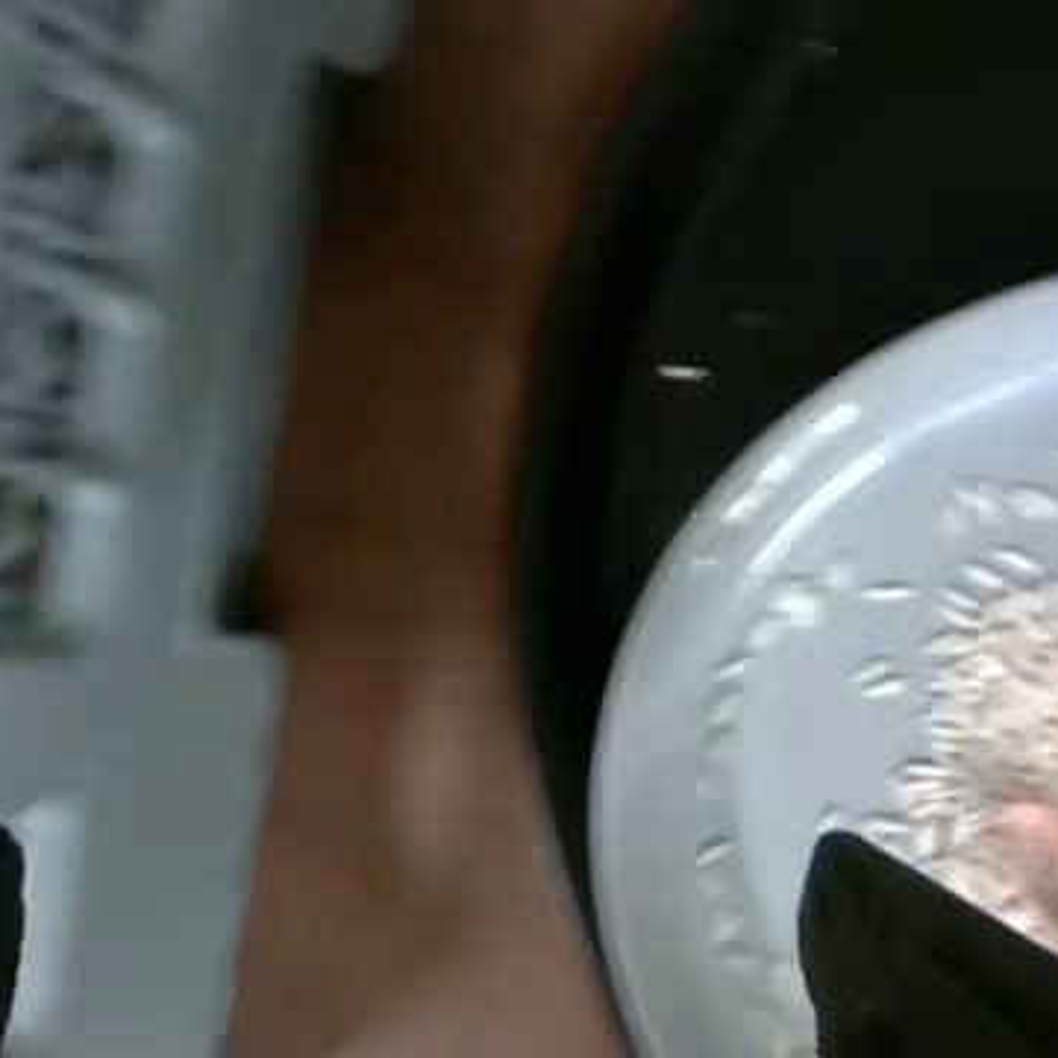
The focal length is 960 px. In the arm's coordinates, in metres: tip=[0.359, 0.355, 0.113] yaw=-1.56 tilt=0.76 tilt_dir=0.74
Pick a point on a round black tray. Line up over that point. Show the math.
Round black tray: at (880, 157)
Spot straight below the gripper: (707, 756)
Error right in the picture ≈ 0.035 m
Error up in the picture ≈ 0.118 m
Picture right, in the arm's axes = (cos(yaw), sin(yaw)) = (cos(-1.56), sin(-1.56)) = (0.011, -1.000)
Picture up, in the arm's axes = (-sin(yaw), cos(yaw)) = (1.000, 0.011)
Move = error right * picture right + error up * picture up = 0.035 * (0.011, -1.000) + 0.118 * (1.000, 0.011) = (0.118, -0.034) m
Goal = tip + move = (0.359, 0.355) + (0.118, -0.034) = (0.477, 0.321) m
Distance to move = sqrt(0.118^2 + (-0.034)^2) = 0.123 m
Lined up before the move (within 0.02 m)? 0.123 >= 0.02, so no
